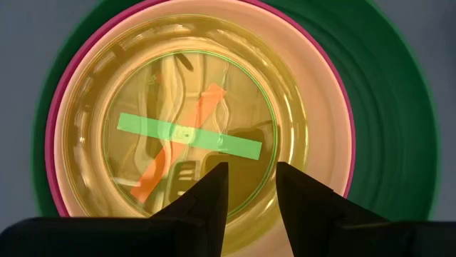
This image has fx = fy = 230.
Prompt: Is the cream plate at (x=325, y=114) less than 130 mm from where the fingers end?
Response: Yes.

